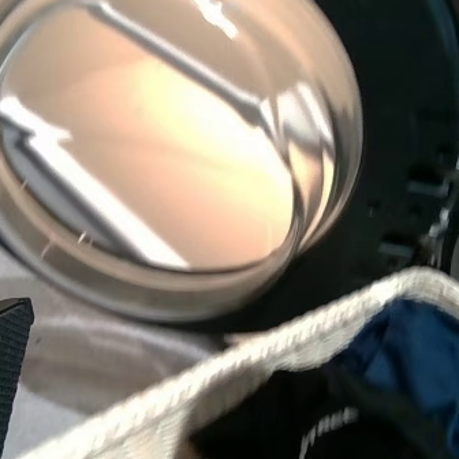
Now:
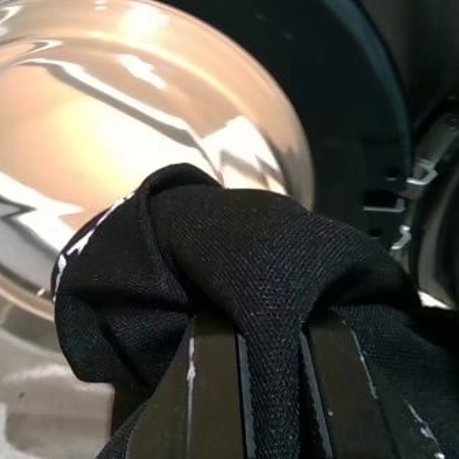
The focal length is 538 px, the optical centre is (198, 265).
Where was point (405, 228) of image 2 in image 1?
[445, 214]
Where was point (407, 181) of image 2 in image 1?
[456, 164]
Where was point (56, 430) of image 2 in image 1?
[68, 378]
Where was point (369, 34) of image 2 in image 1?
[442, 5]
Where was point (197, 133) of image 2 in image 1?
[262, 88]
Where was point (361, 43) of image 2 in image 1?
[433, 12]
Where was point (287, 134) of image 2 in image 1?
[345, 97]
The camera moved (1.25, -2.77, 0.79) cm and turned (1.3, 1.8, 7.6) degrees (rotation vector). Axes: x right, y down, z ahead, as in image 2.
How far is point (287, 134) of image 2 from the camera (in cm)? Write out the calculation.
Match in image 1: (345, 97)
Lens distortion: small
With the camera's turn undone = (345, 97) rotated by (-1.3, -1.8, -7.6) degrees = (304, 95)
Parallax in y = 95 - 134 = -39 px
Pixels from centre = 95 - 265 = -170 px
Depth = (focal length * move down - pixels from centre * move ahead) / parallax = (538 * (-2.77) - (-170) * 0.79) / (-39) = (-1490.26 - (-134.3)) / (-39) = -1355.96 / (-39) = 34.8 cm
